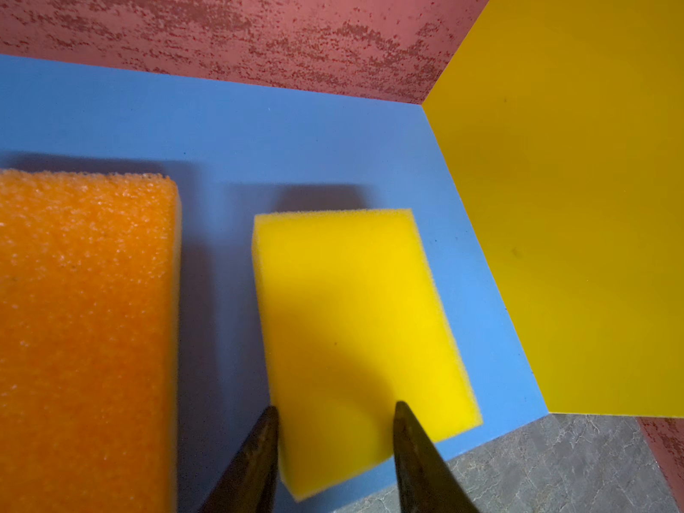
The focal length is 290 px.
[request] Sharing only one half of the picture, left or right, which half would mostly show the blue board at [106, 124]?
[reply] left
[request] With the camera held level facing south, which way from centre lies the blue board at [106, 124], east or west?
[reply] east
